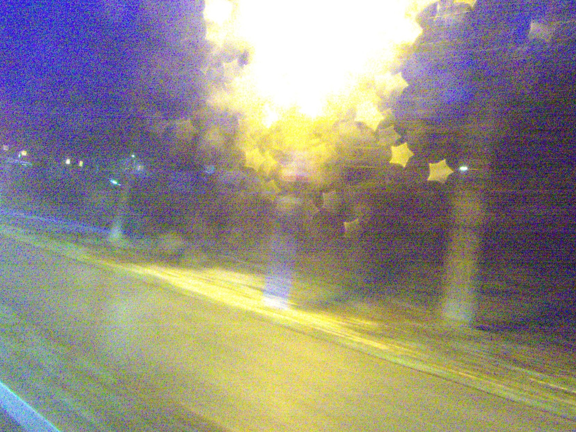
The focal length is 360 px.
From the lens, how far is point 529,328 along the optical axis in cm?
691

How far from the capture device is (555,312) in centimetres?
733

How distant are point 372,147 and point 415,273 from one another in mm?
4318

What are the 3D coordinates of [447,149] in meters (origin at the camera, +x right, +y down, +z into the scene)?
(2.30, -0.92, 5.06)

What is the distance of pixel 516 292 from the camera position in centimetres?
808

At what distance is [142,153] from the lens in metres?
13.2

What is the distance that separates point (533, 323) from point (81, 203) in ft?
122

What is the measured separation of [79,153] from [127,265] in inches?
280

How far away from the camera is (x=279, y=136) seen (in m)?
5.74

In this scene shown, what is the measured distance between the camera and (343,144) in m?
7.14

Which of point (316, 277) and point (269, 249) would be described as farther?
point (269, 249)

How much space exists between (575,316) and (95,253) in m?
11.5

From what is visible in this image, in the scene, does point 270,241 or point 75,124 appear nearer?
point 75,124

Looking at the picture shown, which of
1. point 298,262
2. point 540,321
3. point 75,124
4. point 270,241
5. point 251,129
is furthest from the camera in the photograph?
point 270,241

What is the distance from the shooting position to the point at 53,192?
119ft

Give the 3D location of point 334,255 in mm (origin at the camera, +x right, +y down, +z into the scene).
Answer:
(1533, 1228, 11459)

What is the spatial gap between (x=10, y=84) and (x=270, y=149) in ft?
34.0

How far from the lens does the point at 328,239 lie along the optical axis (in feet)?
42.8

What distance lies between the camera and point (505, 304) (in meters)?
7.85

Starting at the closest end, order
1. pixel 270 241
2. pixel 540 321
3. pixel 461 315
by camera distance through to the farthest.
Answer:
1. pixel 461 315
2. pixel 540 321
3. pixel 270 241

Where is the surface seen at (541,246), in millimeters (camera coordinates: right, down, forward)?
(6695, 777, 9117)

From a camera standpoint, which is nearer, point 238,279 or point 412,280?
point 238,279

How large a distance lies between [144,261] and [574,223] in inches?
461
